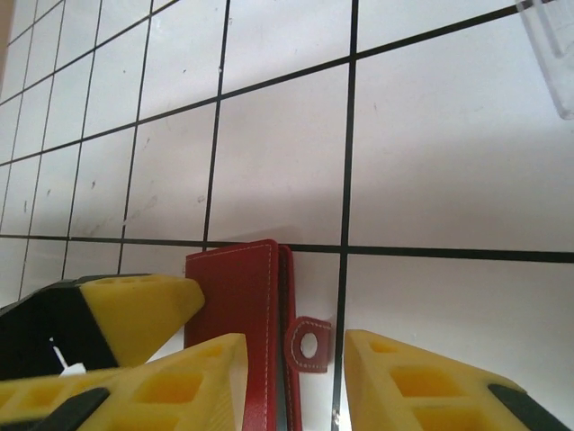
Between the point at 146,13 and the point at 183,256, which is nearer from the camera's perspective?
the point at 183,256

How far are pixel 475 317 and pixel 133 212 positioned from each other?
9.83 inches

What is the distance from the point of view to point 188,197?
9.74 inches

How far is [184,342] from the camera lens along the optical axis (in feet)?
0.680

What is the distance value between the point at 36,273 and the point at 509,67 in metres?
0.448

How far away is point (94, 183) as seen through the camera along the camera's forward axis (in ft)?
1.086

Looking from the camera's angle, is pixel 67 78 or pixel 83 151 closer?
pixel 83 151

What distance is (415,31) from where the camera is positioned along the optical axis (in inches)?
6.61

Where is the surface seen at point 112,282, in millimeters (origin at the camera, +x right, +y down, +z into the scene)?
(-96, 37, 193)

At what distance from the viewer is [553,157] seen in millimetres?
129

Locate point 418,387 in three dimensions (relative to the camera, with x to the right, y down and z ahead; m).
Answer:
(0.027, 0.035, 0.071)

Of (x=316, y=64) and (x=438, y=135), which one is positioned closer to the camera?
(x=438, y=135)

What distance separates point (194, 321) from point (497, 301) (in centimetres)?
15.3

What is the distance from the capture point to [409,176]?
0.159 meters

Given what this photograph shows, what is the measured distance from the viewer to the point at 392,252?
15.9 centimetres

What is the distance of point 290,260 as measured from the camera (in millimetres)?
187

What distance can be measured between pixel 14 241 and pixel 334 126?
43.8 cm

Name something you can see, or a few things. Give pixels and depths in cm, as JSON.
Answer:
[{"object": "card holder", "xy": [236, 324], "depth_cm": 18.4}]
